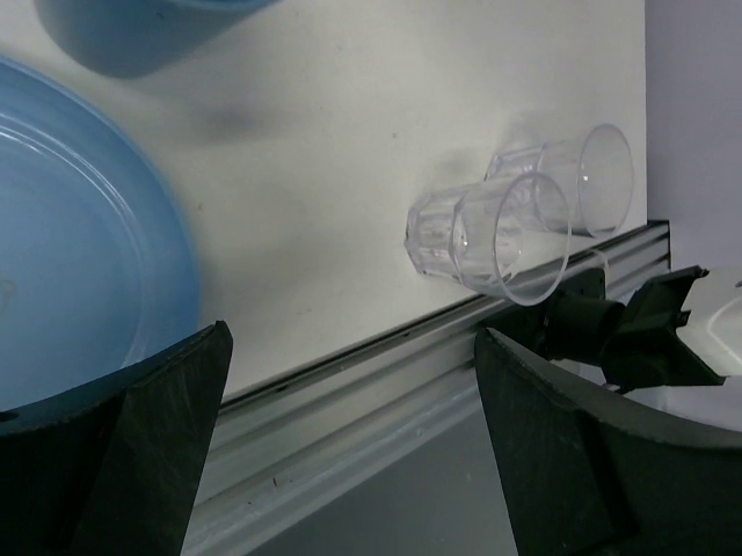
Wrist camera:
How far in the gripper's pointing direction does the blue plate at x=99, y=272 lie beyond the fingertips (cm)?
6 cm
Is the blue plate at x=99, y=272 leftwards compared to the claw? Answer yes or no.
yes
